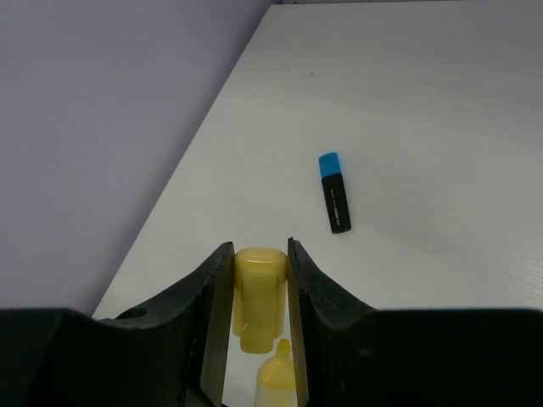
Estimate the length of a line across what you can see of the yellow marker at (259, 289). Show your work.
Physical span ≈ 4.7 cm
Edges: (258, 353), (261, 249)
Apparent span = √((261 - 258)² + (353 - 249)²) = 104 px
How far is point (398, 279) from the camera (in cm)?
34.9
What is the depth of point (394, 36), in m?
0.461
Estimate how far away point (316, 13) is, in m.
0.561
